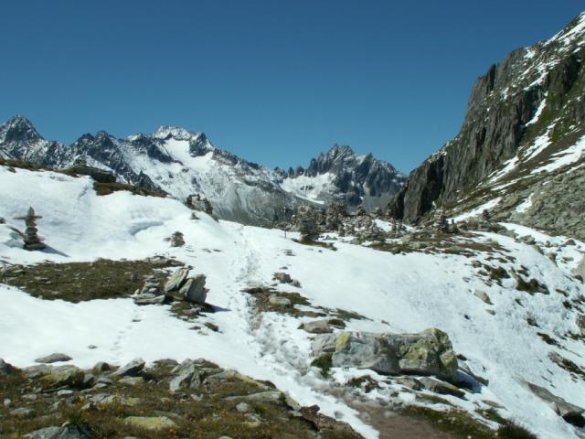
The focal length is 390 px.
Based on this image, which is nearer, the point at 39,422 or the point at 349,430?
the point at 39,422

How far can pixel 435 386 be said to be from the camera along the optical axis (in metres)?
18.6

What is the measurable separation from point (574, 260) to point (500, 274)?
733 inches

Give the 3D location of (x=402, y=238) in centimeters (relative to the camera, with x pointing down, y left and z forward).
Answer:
(307, -1802, 6369)

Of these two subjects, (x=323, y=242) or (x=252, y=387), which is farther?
(x=323, y=242)

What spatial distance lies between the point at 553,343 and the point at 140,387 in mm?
35357

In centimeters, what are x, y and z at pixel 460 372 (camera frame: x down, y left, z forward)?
(863, -946, 2195)

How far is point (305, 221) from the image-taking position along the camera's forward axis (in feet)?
212

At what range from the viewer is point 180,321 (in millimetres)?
24453

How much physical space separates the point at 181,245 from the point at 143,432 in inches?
1600

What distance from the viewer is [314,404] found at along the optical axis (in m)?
15.9

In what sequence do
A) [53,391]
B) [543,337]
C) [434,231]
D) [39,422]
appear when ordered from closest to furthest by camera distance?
[39,422], [53,391], [543,337], [434,231]

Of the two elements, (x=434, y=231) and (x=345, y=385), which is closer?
(x=345, y=385)

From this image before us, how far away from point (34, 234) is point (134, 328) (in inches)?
930

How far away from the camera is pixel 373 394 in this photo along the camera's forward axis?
57.7 feet

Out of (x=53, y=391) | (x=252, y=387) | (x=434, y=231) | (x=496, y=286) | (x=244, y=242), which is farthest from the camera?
(x=434, y=231)

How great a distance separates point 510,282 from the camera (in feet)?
144

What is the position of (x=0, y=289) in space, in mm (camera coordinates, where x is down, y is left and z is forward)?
(4322, 18049, 24062)

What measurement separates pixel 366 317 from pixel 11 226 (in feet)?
119

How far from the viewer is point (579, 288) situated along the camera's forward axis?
45625 mm

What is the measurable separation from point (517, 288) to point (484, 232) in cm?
2522

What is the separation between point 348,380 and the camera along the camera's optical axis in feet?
61.3

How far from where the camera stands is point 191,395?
45.1 feet
